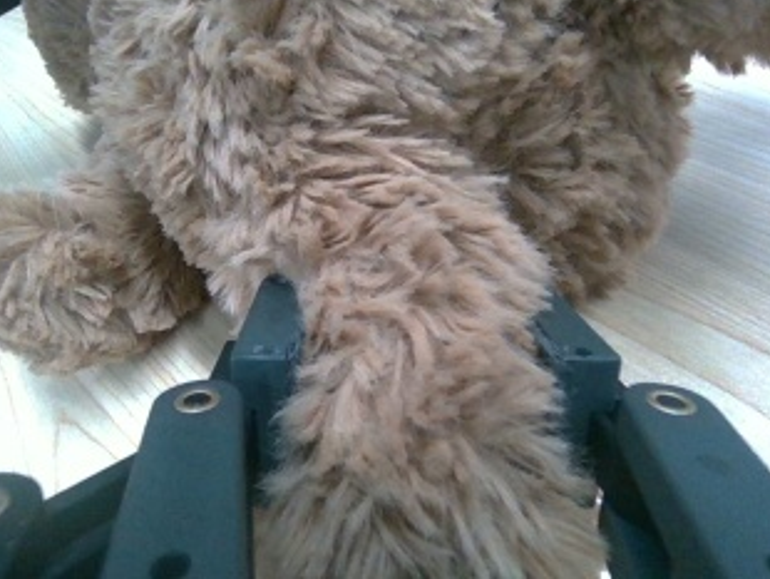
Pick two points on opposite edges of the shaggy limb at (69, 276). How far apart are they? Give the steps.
Real size: about 5.3 cm
Endpoints: (9, 195), (125, 353)
Apparent size = sqrt((125 - 9)^2 + (353 - 195)^2) = 196 px
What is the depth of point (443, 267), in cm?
7.5
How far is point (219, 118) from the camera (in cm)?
8.7
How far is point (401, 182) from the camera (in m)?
0.081
